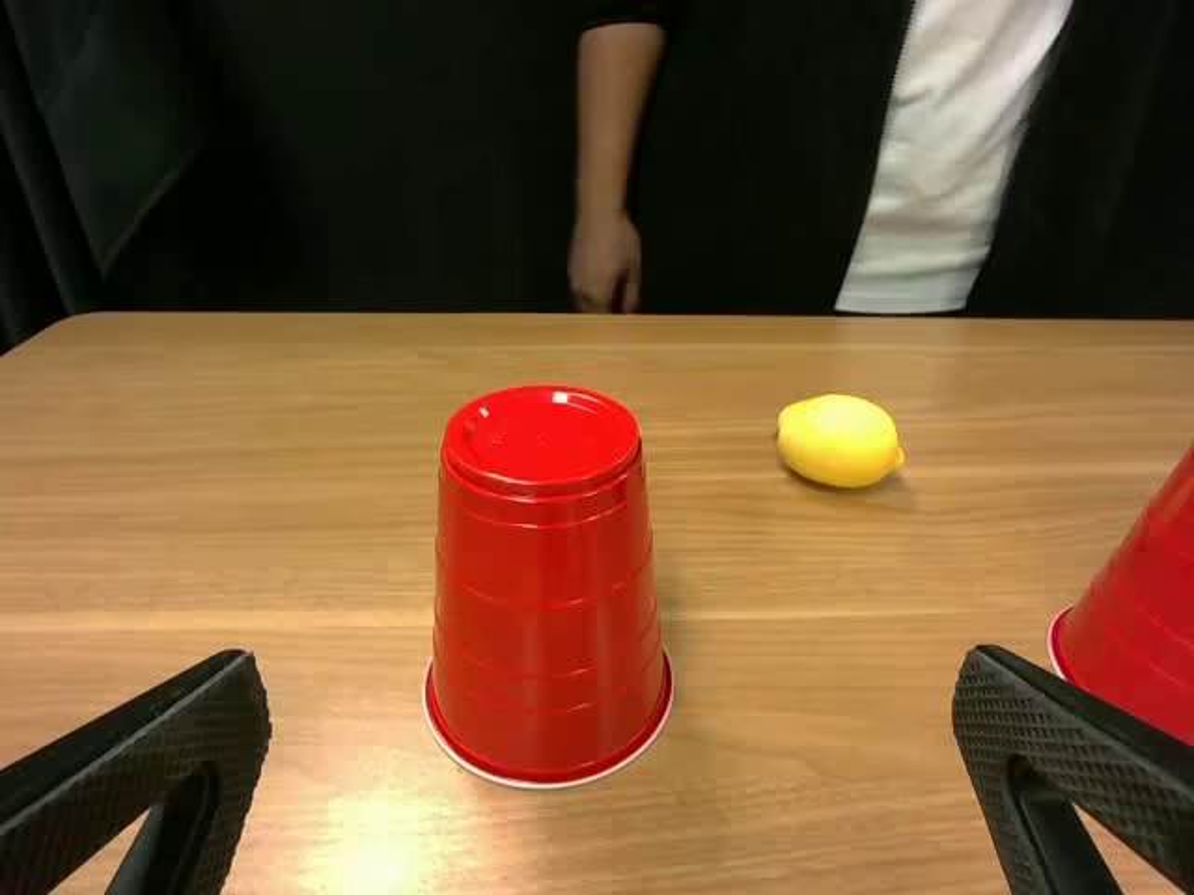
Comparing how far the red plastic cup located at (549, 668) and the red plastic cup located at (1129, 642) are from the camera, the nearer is the red plastic cup located at (549, 668).
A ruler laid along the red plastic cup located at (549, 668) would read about 0.136 m.
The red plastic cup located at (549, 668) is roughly 0.069 m across.
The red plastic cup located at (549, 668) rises 0.114 m from the table.
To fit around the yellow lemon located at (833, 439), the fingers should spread 0.062 m.
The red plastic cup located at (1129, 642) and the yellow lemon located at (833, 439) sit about 0.159 m from each other.
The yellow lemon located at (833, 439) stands 0.043 m high.
